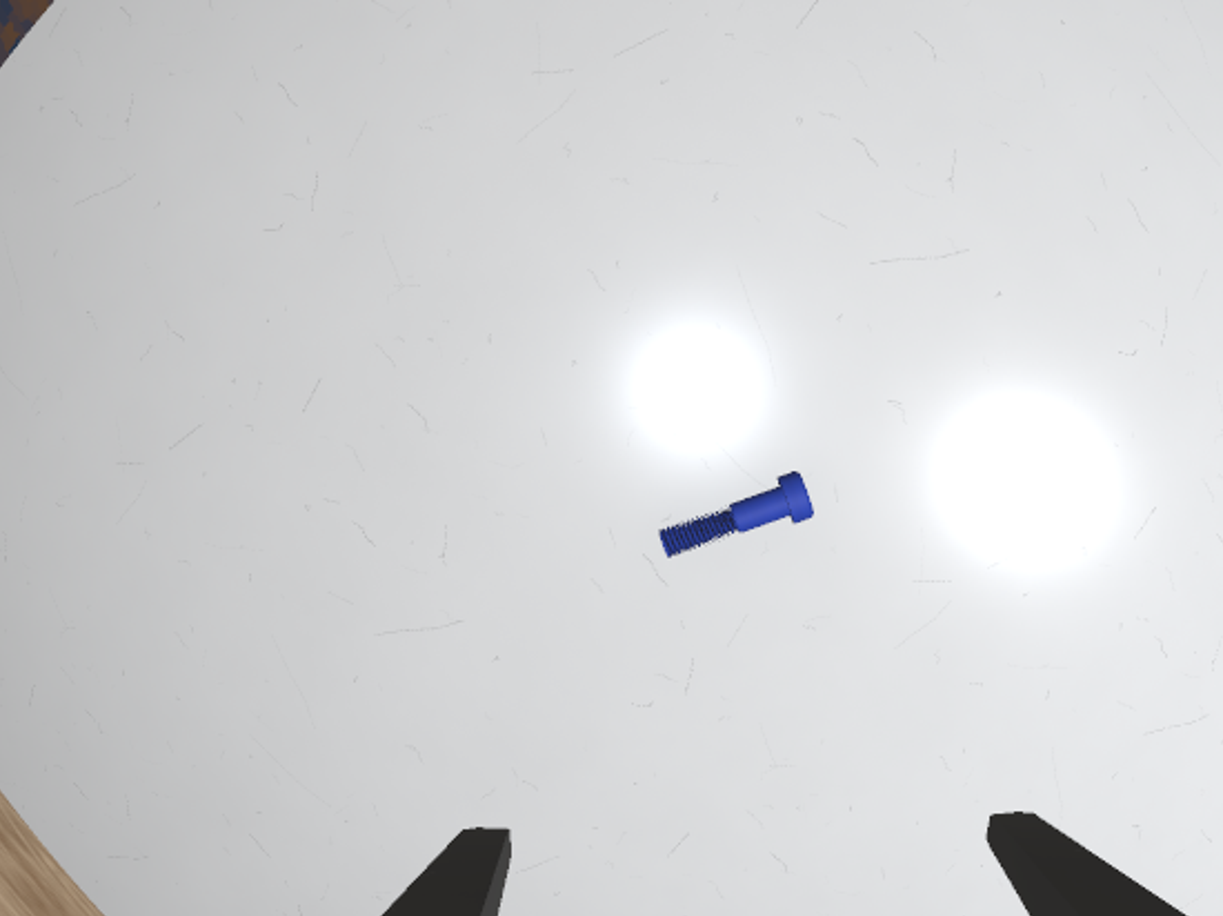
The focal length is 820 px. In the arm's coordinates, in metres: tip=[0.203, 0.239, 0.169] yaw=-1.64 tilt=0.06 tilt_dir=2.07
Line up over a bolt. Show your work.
Bolt: pixel (743, 516)
Going straight down, the gripper lands at: (714, 537)
Offset right in the picture ≈ 0.010 m
Offset up in the picture ≈ 0.009 m
Picture right, in the arm's axes = (cos(yaw), sin(yaw)) = (cos(-1.64), sin(-1.64)) = (-0.069, -0.998)
Picture up, in the arm's axes = (-sin(yaw), cos(yaw)) = (0.998, -0.069)
Move = offset right × picture right + offset up × picture up = 0.010 × (-0.069, -0.998) + 0.009 × (0.998, -0.069) = (0.008, -0.011) m
Target = tip + move = (0.203, 0.239) + (0.008, -0.011) = (0.211, 0.228) m
Length of the move = √(0.008² + (-0.011)²) = 0.014 m
Lined up already (within 0.02 m)? 0.014 < 0.02, so yes
